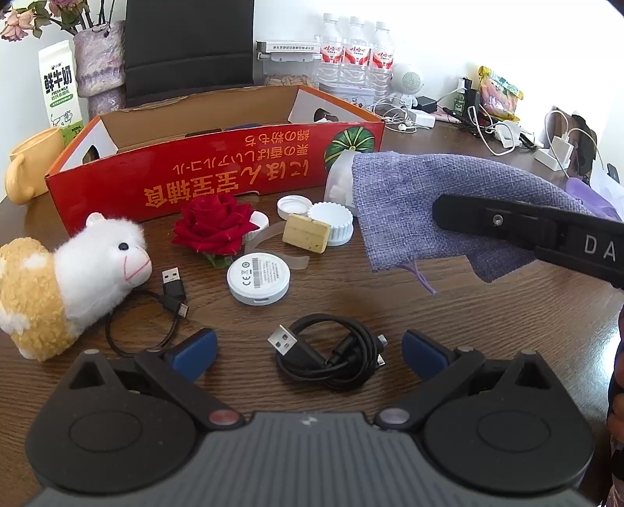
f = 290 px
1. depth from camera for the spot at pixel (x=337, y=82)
around 0.535 metres
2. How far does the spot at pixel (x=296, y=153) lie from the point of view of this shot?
around 0.254 metres
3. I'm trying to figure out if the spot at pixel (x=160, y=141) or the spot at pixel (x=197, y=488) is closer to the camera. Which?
the spot at pixel (x=197, y=488)
